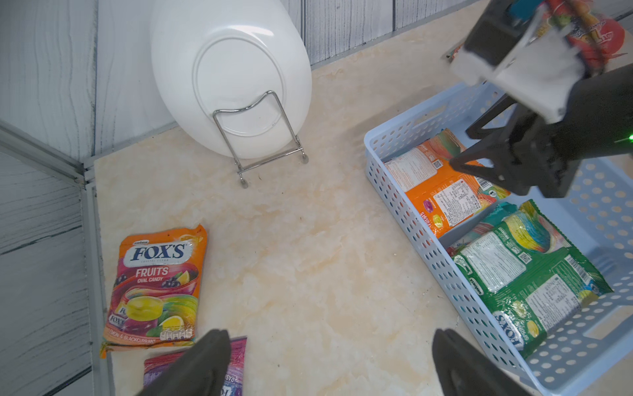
> What horizontal-and-vertical displacement aligns the gripper with the white plate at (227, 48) (mm)? A rough figure will do. Answer in a sentence.
Shift 112 mm to the left and 128 mm up.
> For the orange bag at (152, 311), what's the left/right correction for the gripper (mm)? A rough figure will do. Tell me briefly.
About 232 mm to the left, I think.
> How far away along the pointing direction is the orange bag at (152, 311) from the gripper fingertips (mm)? A rough figure will do. Tell me briefly.
Around 147 mm to go.
